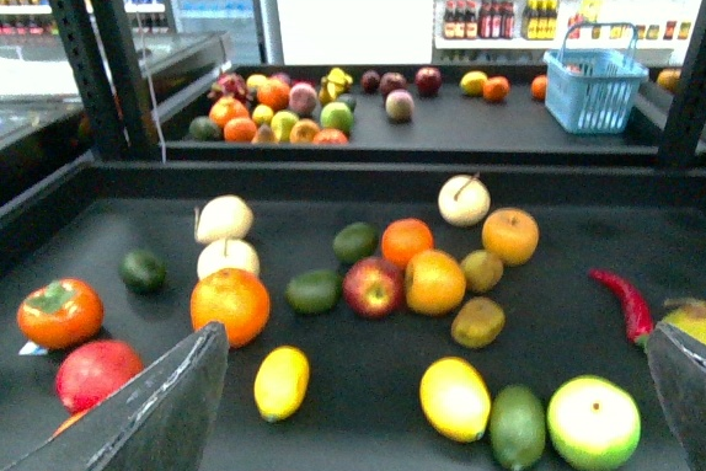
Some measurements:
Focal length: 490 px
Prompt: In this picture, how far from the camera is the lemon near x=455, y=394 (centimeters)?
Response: 51.6cm

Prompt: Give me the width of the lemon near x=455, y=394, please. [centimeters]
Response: 7.2cm

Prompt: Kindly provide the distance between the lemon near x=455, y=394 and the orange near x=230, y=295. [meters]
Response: 0.303m

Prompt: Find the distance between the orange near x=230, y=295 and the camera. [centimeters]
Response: 61.6cm

